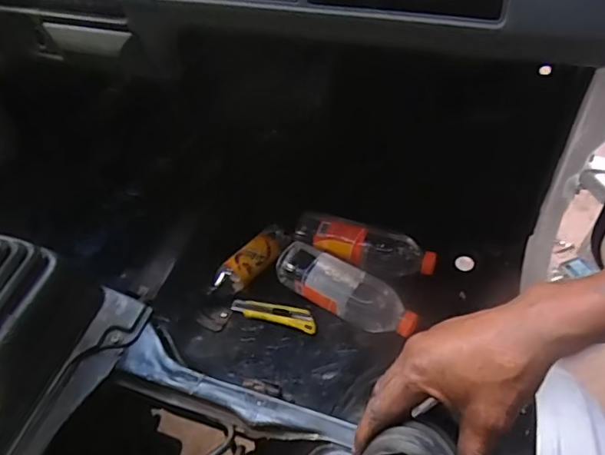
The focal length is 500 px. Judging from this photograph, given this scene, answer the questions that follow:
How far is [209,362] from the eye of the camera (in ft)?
2.635

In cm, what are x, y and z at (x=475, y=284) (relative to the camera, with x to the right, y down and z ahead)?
(29.5, 9.7, 85.4)

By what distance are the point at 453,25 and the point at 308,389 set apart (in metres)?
0.561

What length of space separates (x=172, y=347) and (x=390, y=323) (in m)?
0.344

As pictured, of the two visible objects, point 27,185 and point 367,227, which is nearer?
point 367,227

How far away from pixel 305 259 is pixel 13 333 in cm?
48.0

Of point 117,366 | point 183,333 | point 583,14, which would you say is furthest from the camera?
point 183,333

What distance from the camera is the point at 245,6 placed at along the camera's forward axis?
43.5 centimetres

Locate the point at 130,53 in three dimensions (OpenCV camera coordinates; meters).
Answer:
(-0.184, -0.186, 0.538)

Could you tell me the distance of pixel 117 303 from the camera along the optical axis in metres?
0.632

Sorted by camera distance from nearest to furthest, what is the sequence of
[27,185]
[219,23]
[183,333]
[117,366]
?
[219,23] < [117,366] < [183,333] < [27,185]

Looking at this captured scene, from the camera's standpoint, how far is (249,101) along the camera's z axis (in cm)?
84.4

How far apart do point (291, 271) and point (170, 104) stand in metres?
0.352

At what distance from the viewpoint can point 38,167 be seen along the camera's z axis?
1.111 meters

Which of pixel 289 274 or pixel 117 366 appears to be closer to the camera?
pixel 117 366

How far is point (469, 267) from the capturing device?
0.884 metres

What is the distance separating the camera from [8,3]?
1.821 feet

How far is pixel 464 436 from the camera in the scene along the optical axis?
0.356 metres

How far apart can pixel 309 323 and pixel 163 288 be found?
0.253 m

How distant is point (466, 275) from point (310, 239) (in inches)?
10.97

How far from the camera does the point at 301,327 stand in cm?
82.2

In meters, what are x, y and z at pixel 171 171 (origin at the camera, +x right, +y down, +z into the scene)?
(-0.252, -0.109, 0.967)

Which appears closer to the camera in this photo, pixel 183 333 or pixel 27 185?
pixel 183 333
